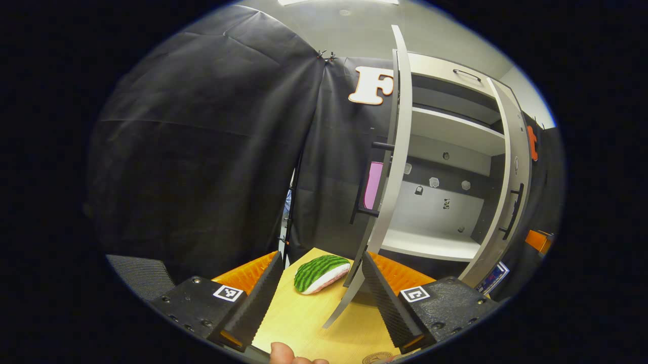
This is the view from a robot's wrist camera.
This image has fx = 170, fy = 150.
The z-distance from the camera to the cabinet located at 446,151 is 0.538m.
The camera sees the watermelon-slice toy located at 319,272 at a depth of 0.507m.
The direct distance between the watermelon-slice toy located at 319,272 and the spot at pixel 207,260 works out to 0.436m.
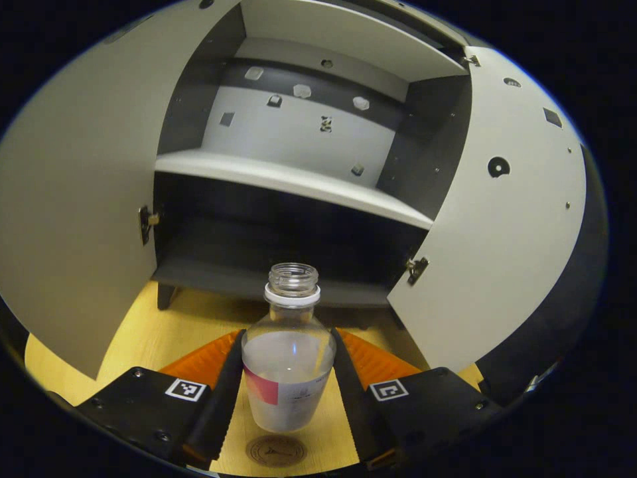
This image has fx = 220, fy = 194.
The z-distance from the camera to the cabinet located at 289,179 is 0.259m.
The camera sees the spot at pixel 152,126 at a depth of 0.150m.
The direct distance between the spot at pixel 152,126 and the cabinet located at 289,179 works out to 0.190m.
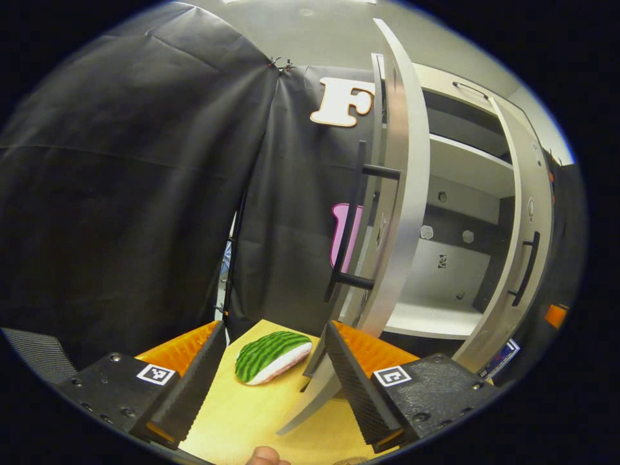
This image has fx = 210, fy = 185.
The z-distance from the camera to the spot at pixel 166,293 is 0.470m.
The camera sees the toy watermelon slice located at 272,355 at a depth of 0.443m.
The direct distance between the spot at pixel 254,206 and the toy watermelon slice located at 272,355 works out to 0.580m.
